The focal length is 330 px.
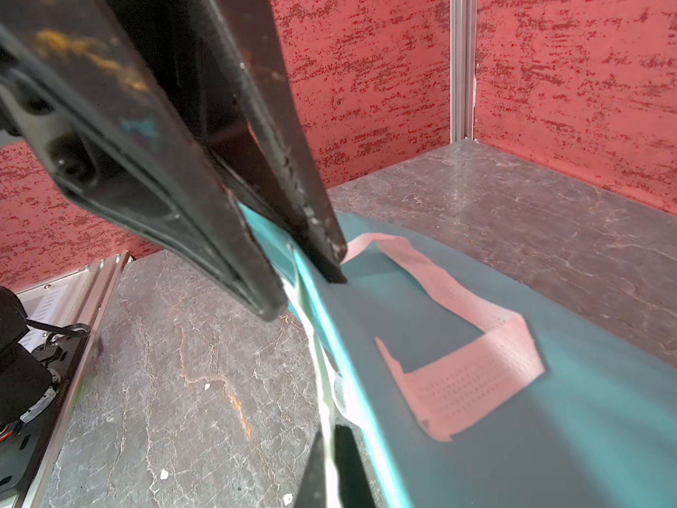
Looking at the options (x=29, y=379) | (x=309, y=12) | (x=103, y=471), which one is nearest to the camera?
(x=103, y=471)

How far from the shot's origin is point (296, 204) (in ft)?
0.286

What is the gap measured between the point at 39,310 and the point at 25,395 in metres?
0.253

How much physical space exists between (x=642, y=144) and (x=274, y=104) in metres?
0.542

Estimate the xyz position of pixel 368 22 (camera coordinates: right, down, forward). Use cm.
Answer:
(5.1, -37.6, 58.7)

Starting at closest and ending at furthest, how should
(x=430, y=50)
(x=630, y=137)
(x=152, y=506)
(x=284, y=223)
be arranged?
(x=284, y=223)
(x=152, y=506)
(x=630, y=137)
(x=430, y=50)

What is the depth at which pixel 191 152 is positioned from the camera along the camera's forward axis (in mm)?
66

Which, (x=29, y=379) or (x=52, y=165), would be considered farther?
(x=29, y=379)

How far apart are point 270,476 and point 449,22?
730mm

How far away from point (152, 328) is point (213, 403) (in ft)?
0.561

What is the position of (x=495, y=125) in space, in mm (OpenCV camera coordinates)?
(304, -231, 658)

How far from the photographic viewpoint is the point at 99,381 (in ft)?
1.231

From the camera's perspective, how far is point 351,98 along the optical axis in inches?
25.01

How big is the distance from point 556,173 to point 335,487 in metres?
0.581

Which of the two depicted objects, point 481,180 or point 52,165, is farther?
point 481,180

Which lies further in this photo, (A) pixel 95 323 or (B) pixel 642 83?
(A) pixel 95 323

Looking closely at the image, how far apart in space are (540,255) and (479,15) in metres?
0.452

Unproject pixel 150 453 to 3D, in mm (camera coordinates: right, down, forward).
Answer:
(-174, 172, 292)

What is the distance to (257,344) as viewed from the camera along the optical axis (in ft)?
1.217

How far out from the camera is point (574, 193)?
470mm

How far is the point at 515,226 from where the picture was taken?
1.449 feet

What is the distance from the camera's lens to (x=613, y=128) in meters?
0.459

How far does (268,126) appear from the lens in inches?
3.09
